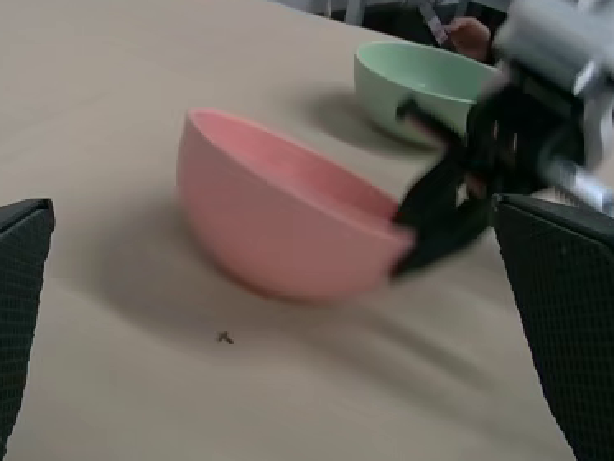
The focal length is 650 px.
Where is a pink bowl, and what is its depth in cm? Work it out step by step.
Location: (285, 218)
Endpoints: (178, 167), (387, 271)
Span in pixels = sqrt((387 - 178)^2 + (271 - 167)^2) = 233 px
True span: about 10.3 cm
Distance from the camera = focal length * true span / span in pixels = 650 * 10.3 / 233 = 28.7 cm
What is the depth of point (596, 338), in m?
0.075
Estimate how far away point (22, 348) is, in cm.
8.8
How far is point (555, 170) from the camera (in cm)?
27.0
